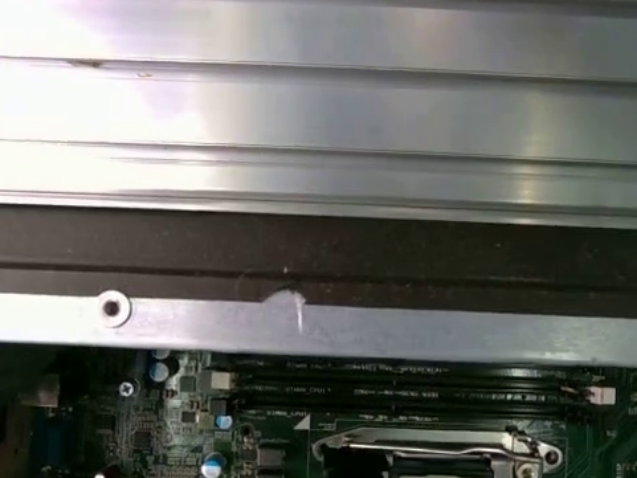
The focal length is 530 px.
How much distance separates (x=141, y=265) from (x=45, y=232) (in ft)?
0.04

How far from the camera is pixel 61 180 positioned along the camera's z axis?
256mm

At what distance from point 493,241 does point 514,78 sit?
21.2cm

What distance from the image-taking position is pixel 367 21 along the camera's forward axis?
0.26 m

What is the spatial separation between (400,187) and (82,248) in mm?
201

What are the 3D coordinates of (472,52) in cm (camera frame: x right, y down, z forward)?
(7.3, -8.9, 25.4)

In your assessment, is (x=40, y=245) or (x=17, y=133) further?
(x=17, y=133)

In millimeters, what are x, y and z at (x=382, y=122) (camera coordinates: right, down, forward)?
(30, -55, 253)

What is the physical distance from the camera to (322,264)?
69 mm

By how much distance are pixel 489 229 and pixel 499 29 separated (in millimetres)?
220

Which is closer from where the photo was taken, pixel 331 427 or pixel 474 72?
pixel 331 427

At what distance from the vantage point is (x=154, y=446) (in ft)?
0.69

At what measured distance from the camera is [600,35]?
0.829 ft

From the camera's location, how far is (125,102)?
254 mm

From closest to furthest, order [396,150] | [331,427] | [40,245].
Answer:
[40,245]
[331,427]
[396,150]

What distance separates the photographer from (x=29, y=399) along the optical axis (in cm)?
18.8

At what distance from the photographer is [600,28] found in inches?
9.96

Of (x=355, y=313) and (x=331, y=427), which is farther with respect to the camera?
(x=331, y=427)

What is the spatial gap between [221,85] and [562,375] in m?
0.20

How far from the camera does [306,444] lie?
0.691 ft

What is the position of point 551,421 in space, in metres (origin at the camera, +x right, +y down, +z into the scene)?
(0.097, 0.076, 0.211)

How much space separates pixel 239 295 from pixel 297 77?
203 mm

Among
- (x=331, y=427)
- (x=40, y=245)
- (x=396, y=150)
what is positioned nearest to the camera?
(x=40, y=245)
